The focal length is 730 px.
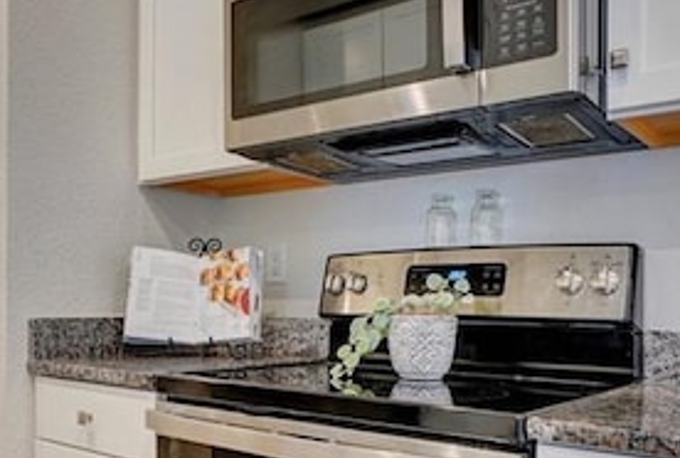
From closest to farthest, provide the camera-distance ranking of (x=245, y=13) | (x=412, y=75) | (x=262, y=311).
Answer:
(x=412, y=75) → (x=245, y=13) → (x=262, y=311)

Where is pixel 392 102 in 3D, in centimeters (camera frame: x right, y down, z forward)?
(10, -24, 142)

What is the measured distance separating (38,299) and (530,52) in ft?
4.13

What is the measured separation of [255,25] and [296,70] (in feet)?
0.53

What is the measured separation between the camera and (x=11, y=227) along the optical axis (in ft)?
5.58

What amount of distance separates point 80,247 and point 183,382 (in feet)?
2.15

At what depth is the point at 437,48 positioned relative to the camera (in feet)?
4.53

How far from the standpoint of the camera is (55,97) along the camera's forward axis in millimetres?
1825

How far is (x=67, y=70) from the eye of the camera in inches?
73.3

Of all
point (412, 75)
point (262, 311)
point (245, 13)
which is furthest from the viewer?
point (262, 311)

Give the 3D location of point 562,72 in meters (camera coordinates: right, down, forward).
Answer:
(0.36, -0.25, 1.24)

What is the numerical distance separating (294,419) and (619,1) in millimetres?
905

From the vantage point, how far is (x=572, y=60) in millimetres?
1242

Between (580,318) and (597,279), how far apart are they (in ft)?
0.28

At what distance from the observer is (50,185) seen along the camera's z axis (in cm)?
179

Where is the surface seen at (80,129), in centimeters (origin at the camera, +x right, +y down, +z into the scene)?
(-68, -25, 188)

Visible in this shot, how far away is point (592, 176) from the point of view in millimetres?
1607

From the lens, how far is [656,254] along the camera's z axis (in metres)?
1.51

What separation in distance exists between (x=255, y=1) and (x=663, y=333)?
43.6 inches

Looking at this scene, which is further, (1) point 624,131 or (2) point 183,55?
(2) point 183,55

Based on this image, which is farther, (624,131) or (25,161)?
(25,161)

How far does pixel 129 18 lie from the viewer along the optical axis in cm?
203

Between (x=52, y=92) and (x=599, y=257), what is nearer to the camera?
(x=599, y=257)
